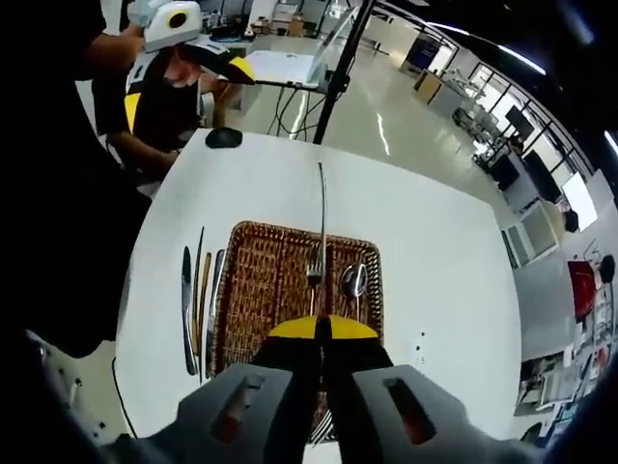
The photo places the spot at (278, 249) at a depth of 36 cm.
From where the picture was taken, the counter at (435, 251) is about 47 cm away.
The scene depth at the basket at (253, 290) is 31 cm.
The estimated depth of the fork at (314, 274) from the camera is 35 cm.
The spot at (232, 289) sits 30 cm from the camera.
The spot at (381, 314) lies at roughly 30 cm from the camera.
